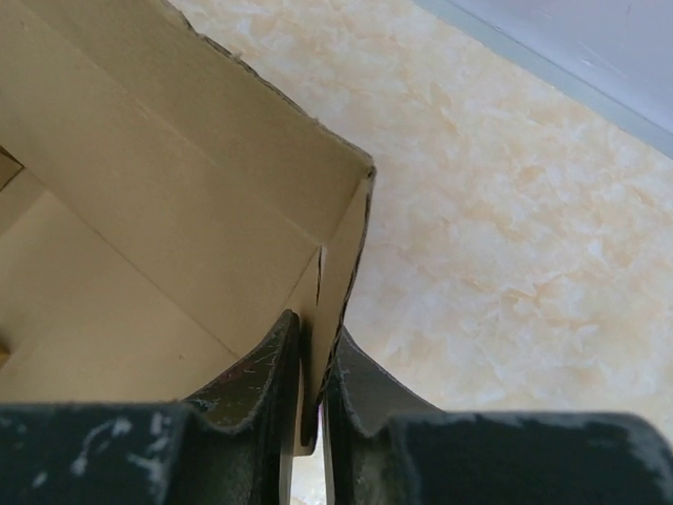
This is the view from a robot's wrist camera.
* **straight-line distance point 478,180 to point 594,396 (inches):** 7.6
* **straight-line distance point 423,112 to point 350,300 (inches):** 6.7
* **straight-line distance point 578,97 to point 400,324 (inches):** 9.8
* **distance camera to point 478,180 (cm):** 38.1
